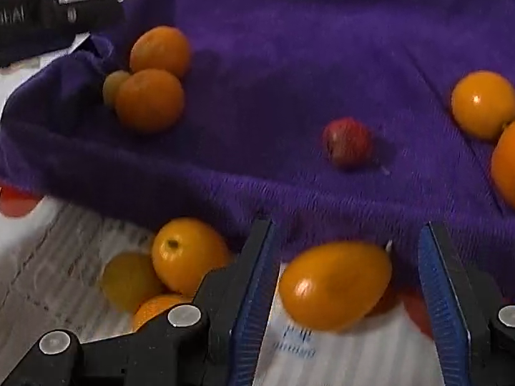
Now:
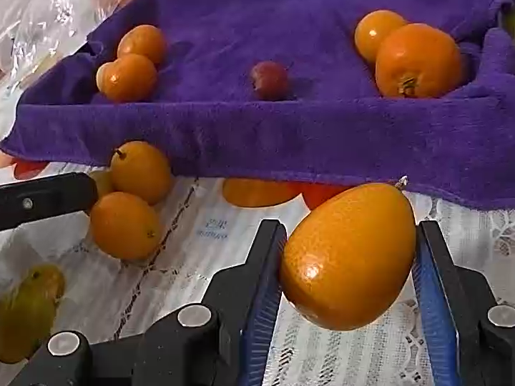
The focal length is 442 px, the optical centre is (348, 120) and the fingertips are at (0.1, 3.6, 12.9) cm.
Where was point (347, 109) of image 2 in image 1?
[491, 233]
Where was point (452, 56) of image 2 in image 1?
out of view
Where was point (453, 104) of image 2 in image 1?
out of view
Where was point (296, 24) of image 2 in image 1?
[356, 55]
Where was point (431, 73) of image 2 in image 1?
out of view
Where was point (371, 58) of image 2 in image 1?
[474, 135]
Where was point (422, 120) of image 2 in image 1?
out of view
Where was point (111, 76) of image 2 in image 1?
[128, 96]
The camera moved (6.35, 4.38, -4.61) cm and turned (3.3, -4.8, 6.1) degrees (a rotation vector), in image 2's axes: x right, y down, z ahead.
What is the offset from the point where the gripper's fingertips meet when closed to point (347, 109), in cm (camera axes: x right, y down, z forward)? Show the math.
Match in image 1: (491, 233)
Lens distortion: large, but it has little effect on this depth
Corrected for the turn = (491, 233) rotated by (-3.3, 4.8, -6.1) degrees = (549, 246)
Disparity in x = 549 - 347 = 202 px
Pixels from centre = 549 - 348 = 201 px
Depth = (focal length * move right - pixels from centre * move ahead) / disparity = (442 * 6.35 - 201 * (-4.61)) / 202 = (2806.7 - (-926.61)) / 202 = 3733.31 / 202 = 18.5 cm
Right of the camera = (x - centre x) * depth / focal length = (347 - 348) * 18.5 / 442 = 0.0 cm
Down from the camera = (y - centre y) * depth / focal length = (109 - 120) * 18.5 / 442 = -0.5 cm
From the fingertips = (right, down, depth) - fingertips = (0.0, -0.5, 18.5) - (0.1, 3.6, 12.9) = (-0.1, -4.1, 5.6) cm
If I closed now, would that point be between the fingertips? no
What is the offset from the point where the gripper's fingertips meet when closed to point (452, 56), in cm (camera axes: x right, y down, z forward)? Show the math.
Match in image 1: out of view, so can't triangulate
Estimated depth ≈ 19.7 cm
Right of the camera ≈ 4.8 cm
Down from the camera ≈ -3.0 cm
From the fingertips = (right, down, depth) - fingertips = (4.8, -3.0, 19.7) - (0.1, 3.6, 12.9) = (4.7, -6.6, 6.8) cm
If I closed now, would that point be between the fingertips? no
